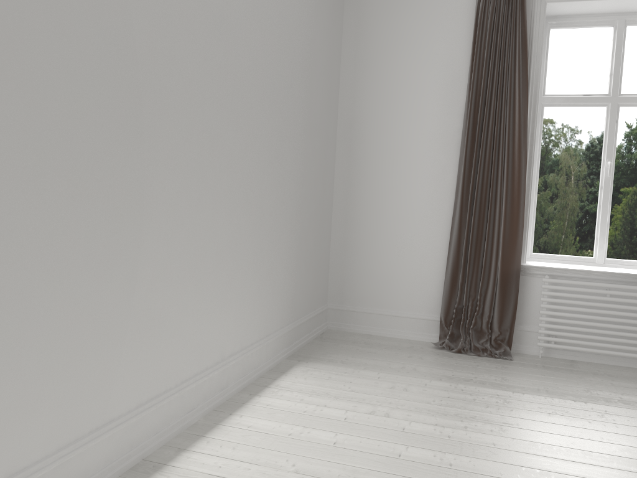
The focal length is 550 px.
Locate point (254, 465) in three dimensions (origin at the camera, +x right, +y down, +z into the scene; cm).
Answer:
(-25, 90, 218)

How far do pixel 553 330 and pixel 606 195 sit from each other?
114 cm

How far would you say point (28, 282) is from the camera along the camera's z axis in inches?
63.1

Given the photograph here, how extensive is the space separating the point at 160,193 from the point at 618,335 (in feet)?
11.3

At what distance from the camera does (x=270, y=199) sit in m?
3.30

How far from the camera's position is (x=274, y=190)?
3.34 meters

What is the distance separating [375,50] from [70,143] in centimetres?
321

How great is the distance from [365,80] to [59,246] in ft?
10.7

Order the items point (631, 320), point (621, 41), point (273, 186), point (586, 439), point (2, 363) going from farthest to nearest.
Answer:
point (621, 41) > point (631, 320) > point (273, 186) > point (586, 439) > point (2, 363)

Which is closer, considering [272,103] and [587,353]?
[272,103]

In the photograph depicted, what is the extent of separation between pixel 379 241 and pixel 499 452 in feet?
7.44

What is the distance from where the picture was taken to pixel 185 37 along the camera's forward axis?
2.30 metres

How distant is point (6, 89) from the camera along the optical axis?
1485 mm

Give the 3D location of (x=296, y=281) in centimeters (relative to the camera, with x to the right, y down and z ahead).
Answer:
(-15, 29, 385)

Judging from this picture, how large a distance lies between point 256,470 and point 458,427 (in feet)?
3.50

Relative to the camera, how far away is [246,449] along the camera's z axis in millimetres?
2315

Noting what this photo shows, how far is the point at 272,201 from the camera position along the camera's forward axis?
332 cm

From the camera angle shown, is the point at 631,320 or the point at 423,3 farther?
the point at 423,3

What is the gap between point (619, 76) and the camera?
13.8 ft

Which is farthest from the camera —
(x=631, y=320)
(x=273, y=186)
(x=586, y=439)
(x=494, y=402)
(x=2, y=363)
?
(x=631, y=320)

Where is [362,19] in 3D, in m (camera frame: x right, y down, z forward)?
(0.36, -1.77, 4.44)

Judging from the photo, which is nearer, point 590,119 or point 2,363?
point 2,363

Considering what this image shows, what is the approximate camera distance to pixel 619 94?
422cm
